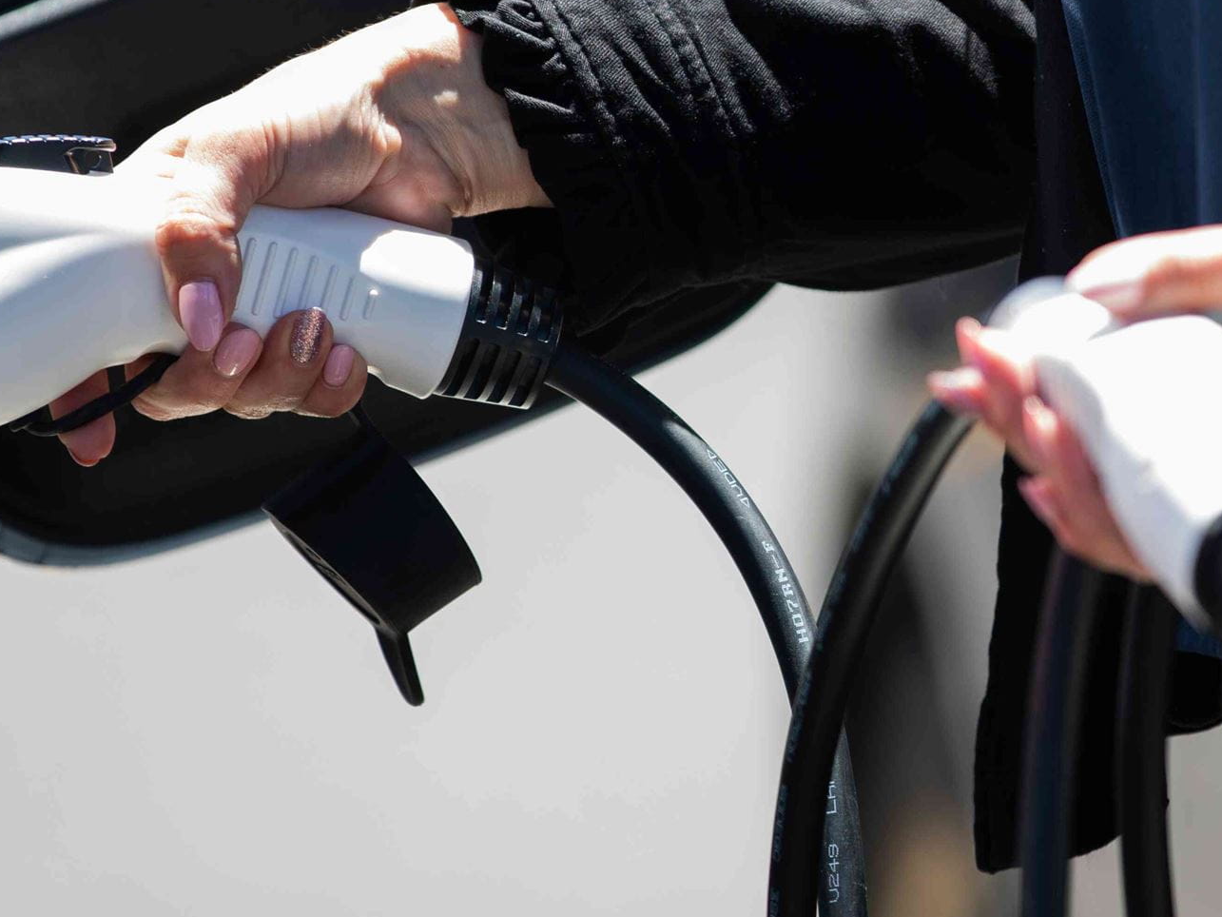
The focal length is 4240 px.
**Question:** What is the true 3D distance from the black sweater cuff near (560, 157) to the black charge port cover near (377, 543)?
A: 0.13 m B: 0.55 m C: 0.06 m D: 0.26 m
**Answer:** A

**Question:** Next: overall length of the black charge port cover near (377, 543).
A: 0.16 m B: 0.04 m C: 0.02 m D: 0.08 m
**Answer:** D

**Question:** Range to the black sweater cuff near (560, 157)?
A: 1.22 m B: 1.79 m
**Answer:** A

**Question:** Estimate the distance from the camera to the black charge port cover near (377, 543).
A: 1.24 m B: 2.03 m
**Answer:** A

